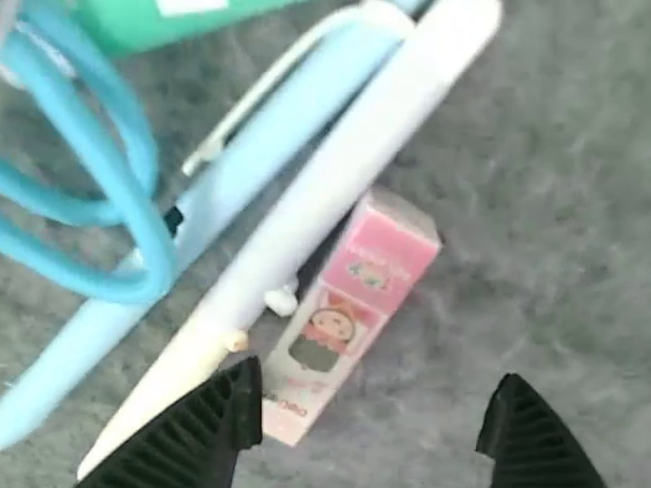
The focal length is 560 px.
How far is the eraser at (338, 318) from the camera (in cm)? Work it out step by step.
Actual span ≈ 1.9 cm
Opposite edges: (304, 294), (372, 342)
Span in the image = sqrt((372 - 304)^2 + (342 - 294)^2) = 83 px
Depth = focal length * actual span / span in the image = 560 * 1.9 / 83 = 12.8 cm
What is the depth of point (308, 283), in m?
0.13
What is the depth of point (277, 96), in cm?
11.0
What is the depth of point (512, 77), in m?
0.11
